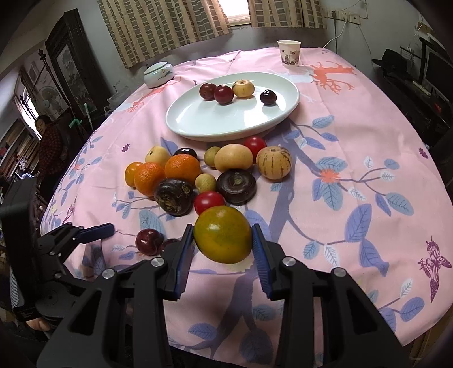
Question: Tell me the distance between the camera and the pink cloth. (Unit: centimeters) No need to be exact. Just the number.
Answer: 14

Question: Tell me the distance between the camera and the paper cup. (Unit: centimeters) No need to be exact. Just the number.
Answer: 36

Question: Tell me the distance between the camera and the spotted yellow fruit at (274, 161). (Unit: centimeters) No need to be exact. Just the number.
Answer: 18

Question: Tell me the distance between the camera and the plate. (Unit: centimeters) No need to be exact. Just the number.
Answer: 32

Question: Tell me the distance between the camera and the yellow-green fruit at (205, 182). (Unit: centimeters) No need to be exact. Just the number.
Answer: 20

